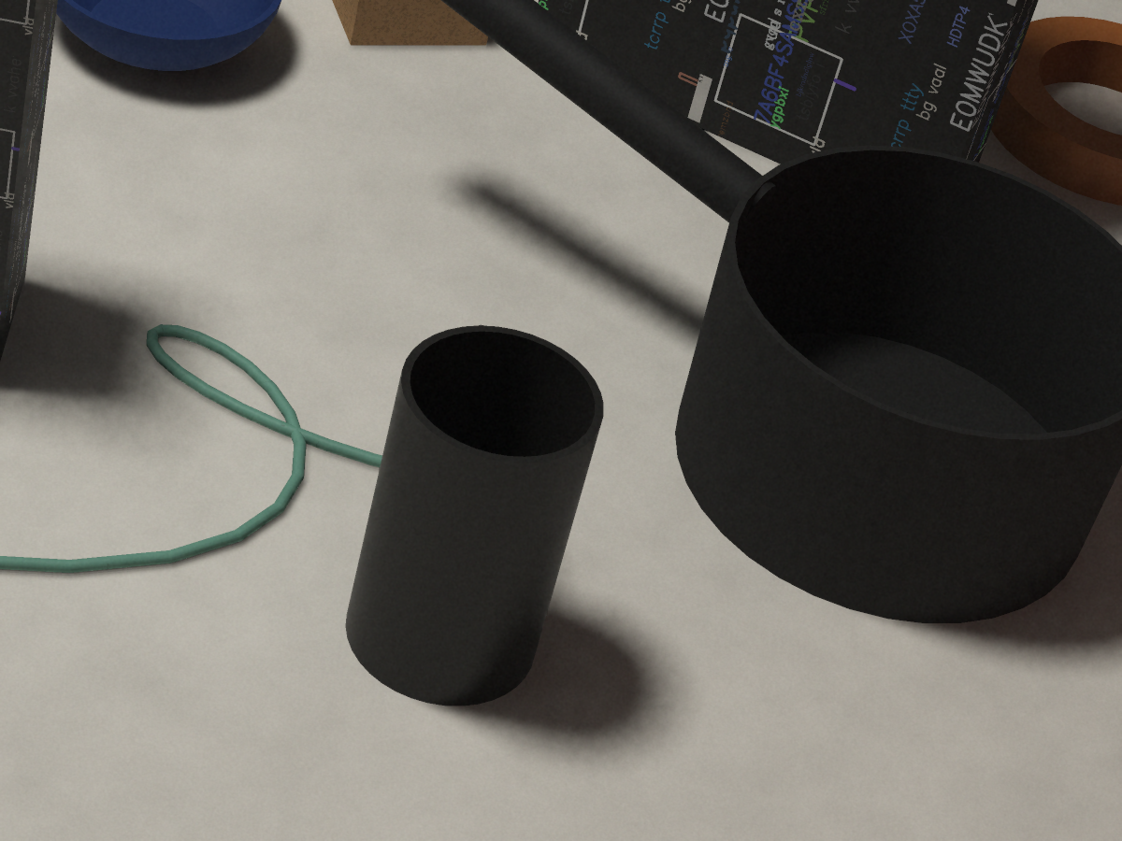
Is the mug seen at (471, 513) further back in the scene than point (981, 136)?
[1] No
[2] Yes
[1] No
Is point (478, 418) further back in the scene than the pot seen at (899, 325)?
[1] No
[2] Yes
[1] No
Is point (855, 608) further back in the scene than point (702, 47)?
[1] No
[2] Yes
[1] No
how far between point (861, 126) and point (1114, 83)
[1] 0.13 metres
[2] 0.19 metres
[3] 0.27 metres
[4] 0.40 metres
[2] 0.19 metres
